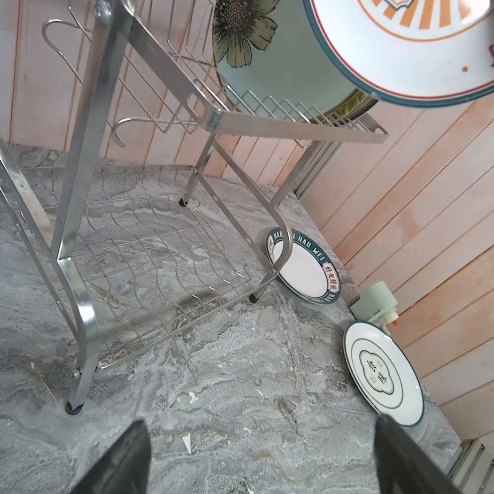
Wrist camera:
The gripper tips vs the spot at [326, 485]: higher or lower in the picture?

Higher.

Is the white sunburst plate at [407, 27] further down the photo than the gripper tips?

No.

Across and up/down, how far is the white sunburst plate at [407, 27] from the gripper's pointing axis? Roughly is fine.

10 cm right, then 12 cm up.

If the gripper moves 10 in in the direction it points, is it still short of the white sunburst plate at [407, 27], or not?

No.

